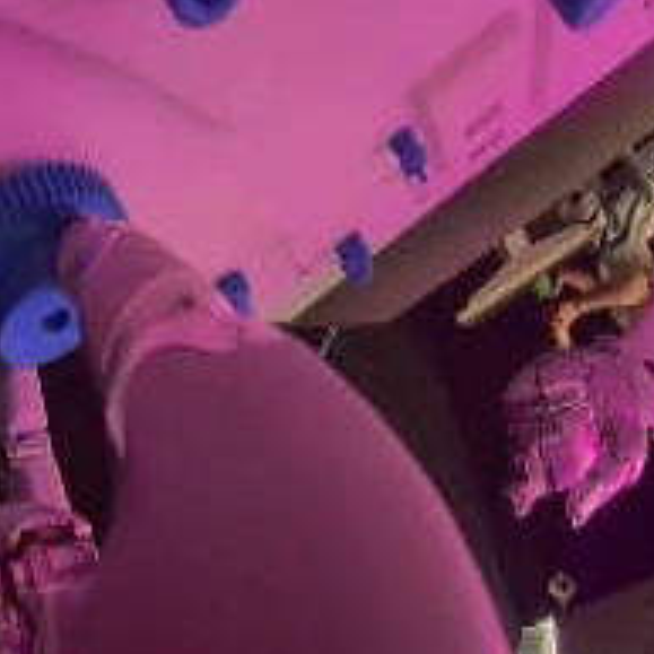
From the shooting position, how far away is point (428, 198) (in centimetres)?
33.1

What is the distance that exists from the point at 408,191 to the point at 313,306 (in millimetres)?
144

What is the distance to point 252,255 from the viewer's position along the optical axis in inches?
9.40

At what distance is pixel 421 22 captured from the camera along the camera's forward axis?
0.510ft

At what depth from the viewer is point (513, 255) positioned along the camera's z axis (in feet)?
5.380

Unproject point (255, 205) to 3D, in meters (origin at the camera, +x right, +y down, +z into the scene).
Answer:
(-0.028, -0.042, 0.197)

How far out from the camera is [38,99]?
0.085 m

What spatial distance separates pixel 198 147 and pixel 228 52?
4.2cm

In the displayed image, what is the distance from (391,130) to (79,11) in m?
0.163

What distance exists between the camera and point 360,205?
267 mm

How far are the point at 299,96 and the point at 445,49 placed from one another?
0.068m

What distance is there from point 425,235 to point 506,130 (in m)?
0.151

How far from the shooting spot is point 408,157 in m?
0.218

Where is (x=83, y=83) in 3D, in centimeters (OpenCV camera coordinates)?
(-5.0, -4.7, 9.1)

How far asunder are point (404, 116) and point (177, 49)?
5.38 inches

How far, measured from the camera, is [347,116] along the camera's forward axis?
0.180 m

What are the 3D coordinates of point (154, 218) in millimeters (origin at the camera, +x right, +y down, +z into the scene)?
(-59, -32, 155)

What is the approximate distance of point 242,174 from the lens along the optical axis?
0.558 feet
